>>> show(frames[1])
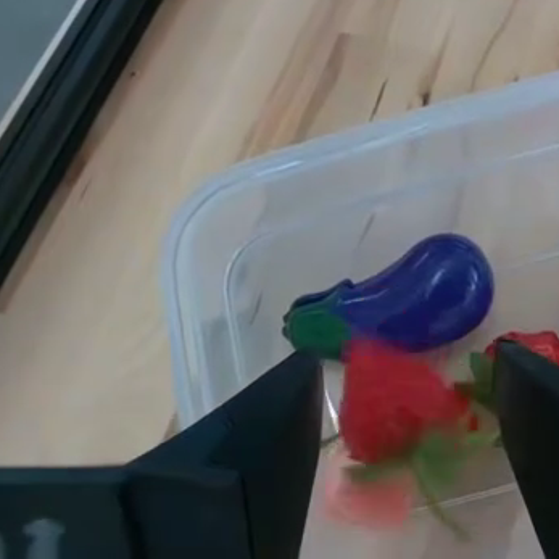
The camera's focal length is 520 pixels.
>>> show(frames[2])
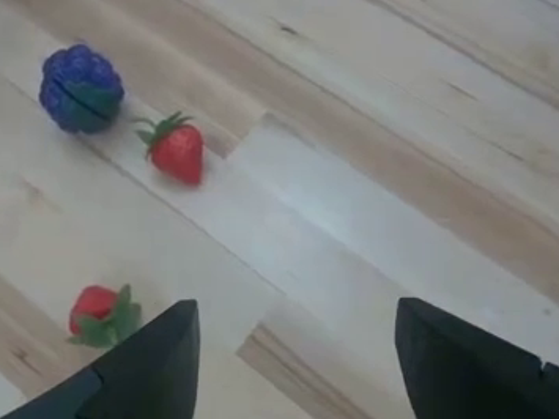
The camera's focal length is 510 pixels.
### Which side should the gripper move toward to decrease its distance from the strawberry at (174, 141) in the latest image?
Left.

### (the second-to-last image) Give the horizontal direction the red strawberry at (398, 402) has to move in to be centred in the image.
Left.

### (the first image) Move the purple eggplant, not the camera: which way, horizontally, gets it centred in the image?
Left.

